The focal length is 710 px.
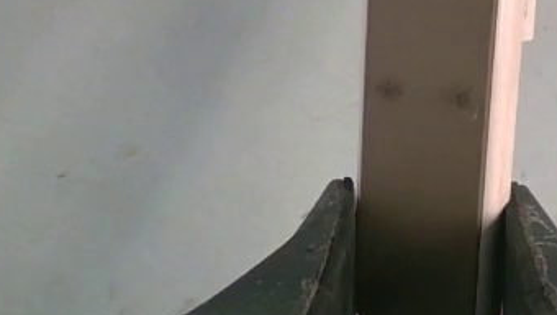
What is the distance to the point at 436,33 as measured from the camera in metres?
0.115

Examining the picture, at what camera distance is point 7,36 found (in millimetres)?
331

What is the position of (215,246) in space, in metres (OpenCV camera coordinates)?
(-0.022, 0.034, 0.284)

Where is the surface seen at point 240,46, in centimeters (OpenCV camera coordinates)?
(-1.5, -4.9, 31.8)

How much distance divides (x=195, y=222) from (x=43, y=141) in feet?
0.235

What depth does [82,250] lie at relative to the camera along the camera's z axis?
0.289 metres

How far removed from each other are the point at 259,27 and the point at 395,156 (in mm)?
209

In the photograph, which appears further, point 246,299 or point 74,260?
point 74,260

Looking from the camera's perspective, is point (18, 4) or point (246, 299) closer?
point (246, 299)

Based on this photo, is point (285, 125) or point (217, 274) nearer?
point (217, 274)

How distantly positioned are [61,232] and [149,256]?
3.5 centimetres

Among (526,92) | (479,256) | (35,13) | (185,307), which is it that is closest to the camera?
(479,256)

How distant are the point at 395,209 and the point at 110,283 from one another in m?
0.181

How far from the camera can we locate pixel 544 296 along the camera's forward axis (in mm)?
82

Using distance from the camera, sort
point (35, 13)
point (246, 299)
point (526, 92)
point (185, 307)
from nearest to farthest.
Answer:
point (246, 299), point (185, 307), point (526, 92), point (35, 13)

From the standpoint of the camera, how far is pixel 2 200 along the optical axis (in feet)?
0.986

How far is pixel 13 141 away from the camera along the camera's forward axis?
31.0 centimetres

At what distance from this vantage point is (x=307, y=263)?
100 mm

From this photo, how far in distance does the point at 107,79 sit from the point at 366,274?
21.4 cm

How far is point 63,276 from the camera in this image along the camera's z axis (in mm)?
286

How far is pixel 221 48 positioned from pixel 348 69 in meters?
0.056

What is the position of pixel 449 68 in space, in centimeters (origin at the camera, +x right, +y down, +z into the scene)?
(2.9, -1.5, 11.5)

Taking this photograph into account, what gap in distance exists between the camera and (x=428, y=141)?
12.0 cm
